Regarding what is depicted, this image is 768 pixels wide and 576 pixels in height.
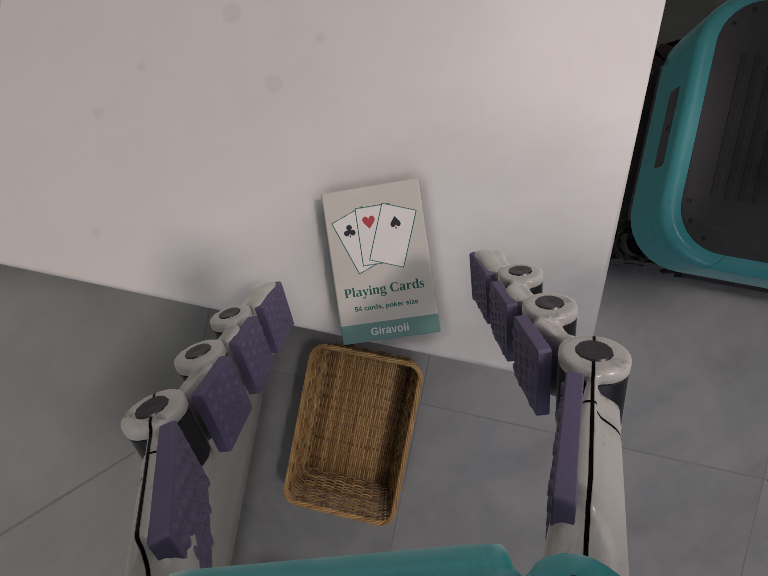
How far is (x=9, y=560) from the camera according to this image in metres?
0.330

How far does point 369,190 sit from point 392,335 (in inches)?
3.31

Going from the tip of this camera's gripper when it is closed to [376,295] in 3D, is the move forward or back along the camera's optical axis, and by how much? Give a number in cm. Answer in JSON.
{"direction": "forward", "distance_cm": 5.9}

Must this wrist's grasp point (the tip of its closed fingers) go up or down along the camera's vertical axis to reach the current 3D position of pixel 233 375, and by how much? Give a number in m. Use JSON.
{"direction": "down", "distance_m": 0.020}

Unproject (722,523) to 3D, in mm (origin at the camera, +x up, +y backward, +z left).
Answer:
(-545, -841, -784)

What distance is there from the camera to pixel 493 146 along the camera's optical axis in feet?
0.722

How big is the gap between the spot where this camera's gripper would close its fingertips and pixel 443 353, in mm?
91

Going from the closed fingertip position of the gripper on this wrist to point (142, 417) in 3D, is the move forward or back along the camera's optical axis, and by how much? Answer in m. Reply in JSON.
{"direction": "back", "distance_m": 0.060}

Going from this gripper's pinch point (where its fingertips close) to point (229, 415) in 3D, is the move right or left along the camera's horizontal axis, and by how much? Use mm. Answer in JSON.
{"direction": "left", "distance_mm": 42}

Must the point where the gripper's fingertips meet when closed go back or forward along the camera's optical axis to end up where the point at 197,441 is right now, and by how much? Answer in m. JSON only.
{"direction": "back", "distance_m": 0.052}

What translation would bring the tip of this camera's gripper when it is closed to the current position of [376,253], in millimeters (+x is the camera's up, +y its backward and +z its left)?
(26, -59, 1)

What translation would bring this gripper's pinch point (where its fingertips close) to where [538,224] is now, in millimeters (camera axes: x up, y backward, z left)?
(45, -70, -96)

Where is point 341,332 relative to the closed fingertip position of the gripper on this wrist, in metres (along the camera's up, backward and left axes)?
(-0.019, -0.062, 0.022)

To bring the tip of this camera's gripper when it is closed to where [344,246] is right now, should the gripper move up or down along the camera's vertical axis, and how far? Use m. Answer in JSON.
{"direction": "up", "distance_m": 0.030}

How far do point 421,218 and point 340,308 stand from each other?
0.069m

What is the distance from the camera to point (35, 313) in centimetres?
30.9

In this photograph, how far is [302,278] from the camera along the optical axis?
0.230 m

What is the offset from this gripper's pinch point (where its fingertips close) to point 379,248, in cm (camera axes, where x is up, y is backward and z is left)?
(2.9, -5.9, 0.0)

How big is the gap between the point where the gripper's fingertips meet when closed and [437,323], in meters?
0.067

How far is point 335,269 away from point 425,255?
0.052m
